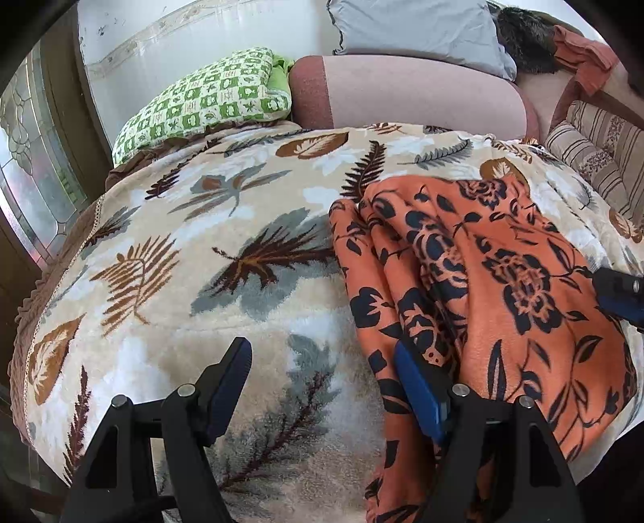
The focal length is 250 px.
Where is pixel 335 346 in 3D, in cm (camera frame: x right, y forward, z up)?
(1.0, 16.2, -4.7)

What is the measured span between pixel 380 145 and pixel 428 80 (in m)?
0.329

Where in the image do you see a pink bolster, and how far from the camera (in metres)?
(407,96), 0.479 metres

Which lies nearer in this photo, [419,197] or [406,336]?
[406,336]

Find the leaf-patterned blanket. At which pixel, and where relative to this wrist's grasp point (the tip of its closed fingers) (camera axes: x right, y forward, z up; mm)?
[226,250], offset (-98, 111, 63)

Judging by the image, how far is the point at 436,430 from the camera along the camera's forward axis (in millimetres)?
61

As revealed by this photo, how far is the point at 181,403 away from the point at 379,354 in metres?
0.094

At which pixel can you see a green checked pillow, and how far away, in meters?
(209,100), 0.415 meters

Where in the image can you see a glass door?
(28,169)

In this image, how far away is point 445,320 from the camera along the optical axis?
10.9 cm

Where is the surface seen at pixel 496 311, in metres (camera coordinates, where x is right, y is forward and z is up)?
(0.083, 0.096, -0.017)

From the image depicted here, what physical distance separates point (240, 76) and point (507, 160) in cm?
61.7

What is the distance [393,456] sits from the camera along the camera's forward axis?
8.3 centimetres

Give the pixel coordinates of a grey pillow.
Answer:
(414,28)

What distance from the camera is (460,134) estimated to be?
448mm

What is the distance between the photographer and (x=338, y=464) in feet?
0.360

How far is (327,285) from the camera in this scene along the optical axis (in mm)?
199

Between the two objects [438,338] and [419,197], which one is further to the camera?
[419,197]

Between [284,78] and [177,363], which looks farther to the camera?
[284,78]

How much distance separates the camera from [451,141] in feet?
1.371

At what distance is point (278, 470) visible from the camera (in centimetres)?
10.8
